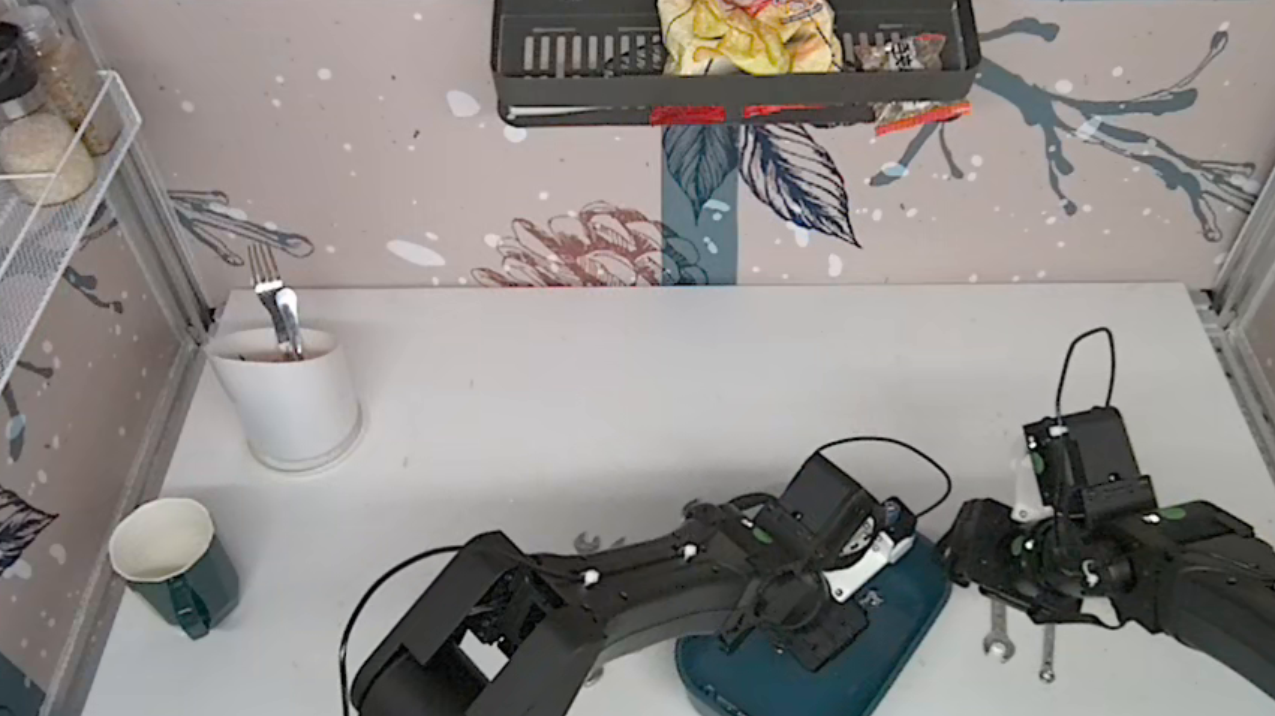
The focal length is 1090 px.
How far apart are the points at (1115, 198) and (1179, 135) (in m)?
0.093
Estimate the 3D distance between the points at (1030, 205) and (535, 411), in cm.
59.2
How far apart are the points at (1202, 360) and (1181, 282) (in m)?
0.108
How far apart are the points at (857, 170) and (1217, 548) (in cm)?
65.3
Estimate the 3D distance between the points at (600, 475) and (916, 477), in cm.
38.9
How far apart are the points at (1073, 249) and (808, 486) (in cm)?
61.4
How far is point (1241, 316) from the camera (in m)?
1.263
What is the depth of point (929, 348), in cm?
121.3
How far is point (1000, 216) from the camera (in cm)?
122.1
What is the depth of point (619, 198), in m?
1.194
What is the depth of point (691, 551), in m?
0.672
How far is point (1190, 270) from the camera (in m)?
1.254
